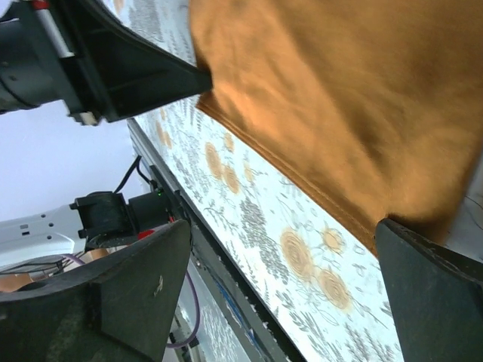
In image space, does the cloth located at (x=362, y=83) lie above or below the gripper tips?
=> Above
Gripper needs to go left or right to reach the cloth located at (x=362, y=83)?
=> Right
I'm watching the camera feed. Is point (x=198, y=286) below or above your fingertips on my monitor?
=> Below
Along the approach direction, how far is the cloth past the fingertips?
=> 1.6 in
